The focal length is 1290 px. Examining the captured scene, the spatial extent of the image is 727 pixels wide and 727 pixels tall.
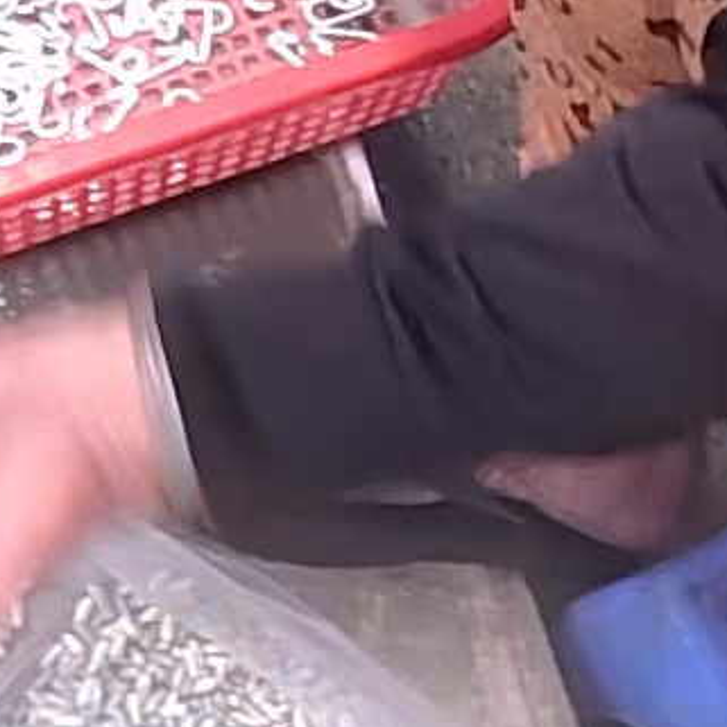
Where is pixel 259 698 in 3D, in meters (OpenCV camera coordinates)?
(-0.042, 0.132, 0.518)

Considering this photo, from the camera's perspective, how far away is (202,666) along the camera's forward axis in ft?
1.698

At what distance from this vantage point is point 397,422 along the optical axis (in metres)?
0.351

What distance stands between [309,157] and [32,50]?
0.147 m

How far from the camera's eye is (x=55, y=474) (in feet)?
1.134

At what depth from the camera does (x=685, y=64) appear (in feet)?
1.317

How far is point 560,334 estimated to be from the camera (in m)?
0.341

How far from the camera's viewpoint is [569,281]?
340mm

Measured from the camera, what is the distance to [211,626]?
0.521m

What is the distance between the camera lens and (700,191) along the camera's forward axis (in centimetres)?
33.3

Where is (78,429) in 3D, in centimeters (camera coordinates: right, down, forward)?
(-7.9, 1.8, 35.1)

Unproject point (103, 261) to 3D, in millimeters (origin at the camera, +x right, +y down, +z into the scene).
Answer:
(-121, -47, 588)

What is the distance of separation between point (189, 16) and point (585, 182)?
0.355 m

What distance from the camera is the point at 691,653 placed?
51.1 cm
